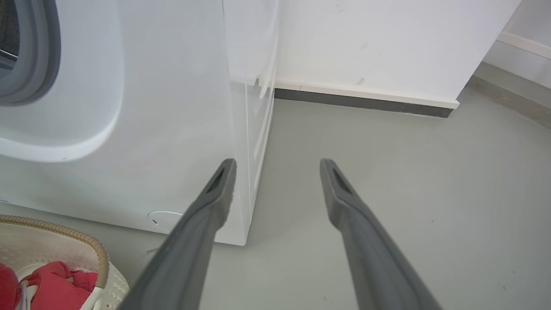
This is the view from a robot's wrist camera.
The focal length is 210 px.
Find the depth of point (410, 61).
About 27 inches.

So which is further, point (162, 101) or point (443, 16)?
point (443, 16)

depth check: point (382, 209) vs point (146, 127), which is farther
Farther: point (382, 209)

Point (317, 132) and point (493, 299): which one is nearer to the camera?
It's point (493, 299).

